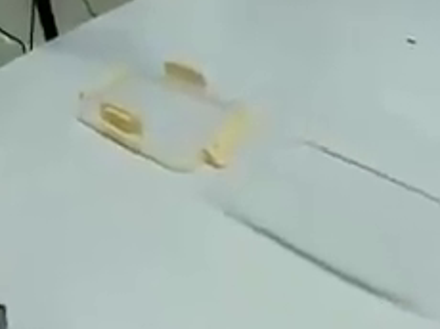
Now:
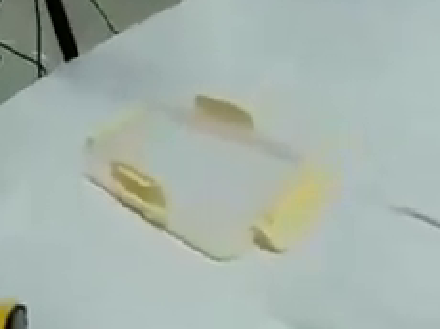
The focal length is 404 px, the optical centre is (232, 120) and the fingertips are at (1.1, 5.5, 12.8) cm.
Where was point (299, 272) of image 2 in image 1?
[235, 181]
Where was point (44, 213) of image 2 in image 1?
[45, 144]
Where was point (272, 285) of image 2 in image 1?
[215, 189]
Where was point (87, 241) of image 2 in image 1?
[78, 161]
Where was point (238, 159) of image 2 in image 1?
[194, 108]
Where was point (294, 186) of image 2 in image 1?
[232, 126]
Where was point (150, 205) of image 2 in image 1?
[127, 134]
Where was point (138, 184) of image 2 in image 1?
[121, 119]
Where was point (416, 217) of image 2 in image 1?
[320, 149]
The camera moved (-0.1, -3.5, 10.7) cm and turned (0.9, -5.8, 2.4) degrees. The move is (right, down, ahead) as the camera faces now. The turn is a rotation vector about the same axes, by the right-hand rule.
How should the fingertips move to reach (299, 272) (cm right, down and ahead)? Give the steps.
Same point in image 1: (235, 181)
Lens distortion: too large to triangulate
Estimated depth ≈ 22.6 cm
Right of the camera ≈ 4.0 cm
Down from the camera ≈ 9.1 cm
Offset = (right, down, depth) - fingertips = (4.0, 9.1, 22.6) - (1.1, 5.5, 12.8) = (2.9, 3.6, 9.8) cm
Would the fingertips close on that exact spot? no
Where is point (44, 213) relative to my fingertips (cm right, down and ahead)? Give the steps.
Same point in image 1: (45, 144)
Lens distortion: too large to triangulate
Estimated depth ≈ 29.6 cm
Right of the camera ≈ -15.2 cm
Down from the camera ≈ 7.5 cm
Offset = (right, down, depth) - fingertips = (-15.2, 7.5, 29.6) - (1.1, 5.5, 12.8) = (-16.3, 2.0, 16.8) cm
Would the fingertips close on that exact spot? no
